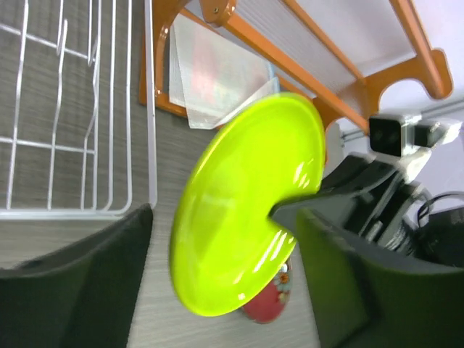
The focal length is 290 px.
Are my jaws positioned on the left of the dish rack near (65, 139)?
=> no
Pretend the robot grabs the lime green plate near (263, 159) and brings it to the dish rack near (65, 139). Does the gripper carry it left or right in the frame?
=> left
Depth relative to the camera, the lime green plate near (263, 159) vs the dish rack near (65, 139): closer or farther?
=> closer
